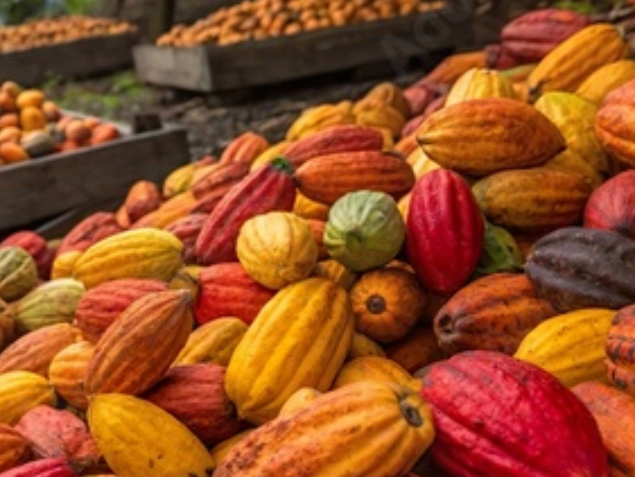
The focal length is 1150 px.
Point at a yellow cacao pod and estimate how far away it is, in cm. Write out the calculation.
Location: (290, 347)
Endpoints: (238, 414), (340, 288)
Size in the image = sqrt((340 - 238)**2 + (414 - 288)**2) = 162 px
Physical size ~ 16.5 cm
Depth = focal length * physical size / size in the image = 1150 * 16.5 / 162 = 117.1 cm
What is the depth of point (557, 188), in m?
1.25
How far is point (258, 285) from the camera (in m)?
1.28
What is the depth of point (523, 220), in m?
1.25
